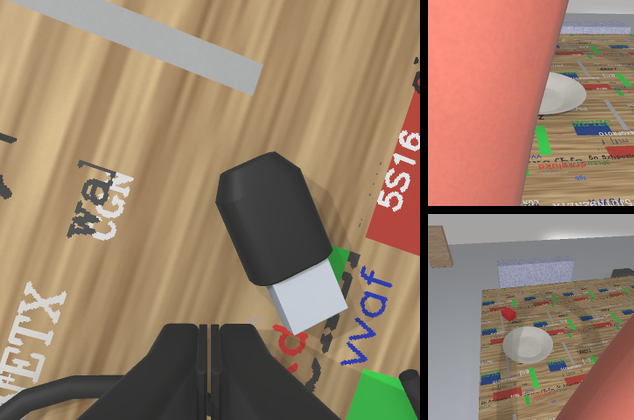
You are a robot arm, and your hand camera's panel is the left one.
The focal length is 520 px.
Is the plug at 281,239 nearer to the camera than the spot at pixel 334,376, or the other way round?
the plug at 281,239
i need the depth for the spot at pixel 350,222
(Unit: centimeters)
~14.2 centimeters
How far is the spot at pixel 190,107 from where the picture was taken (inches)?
~5.2 inches
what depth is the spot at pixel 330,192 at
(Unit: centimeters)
~14.0 centimeters
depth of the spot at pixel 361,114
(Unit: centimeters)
~14.0 centimeters
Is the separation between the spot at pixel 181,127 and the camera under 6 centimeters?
no
